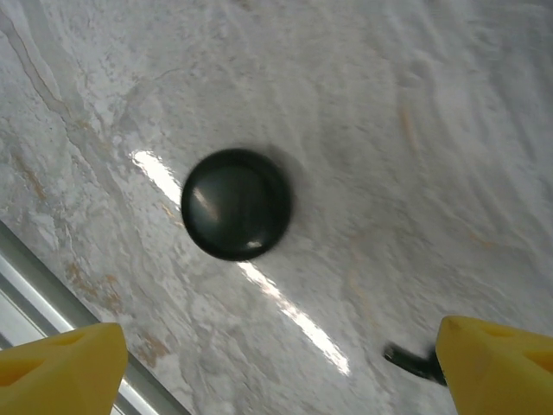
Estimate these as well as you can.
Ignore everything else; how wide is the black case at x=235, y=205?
About 1.9 in across.
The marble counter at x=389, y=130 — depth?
Depth: 5.7 in.
